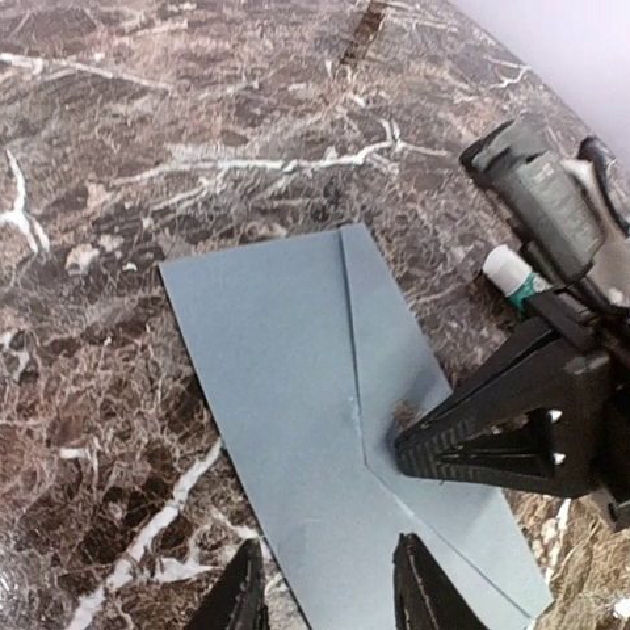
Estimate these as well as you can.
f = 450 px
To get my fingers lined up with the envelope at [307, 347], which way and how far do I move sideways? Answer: 0.9 cm left, roughly.
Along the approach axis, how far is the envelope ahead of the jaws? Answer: Approximately 10.8 cm.
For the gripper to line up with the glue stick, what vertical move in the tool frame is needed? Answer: Moving 1.2 cm up aligns it.
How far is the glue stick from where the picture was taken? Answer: Around 24.1 cm.
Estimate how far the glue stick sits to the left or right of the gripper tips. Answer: 10.3 cm right, approximately.
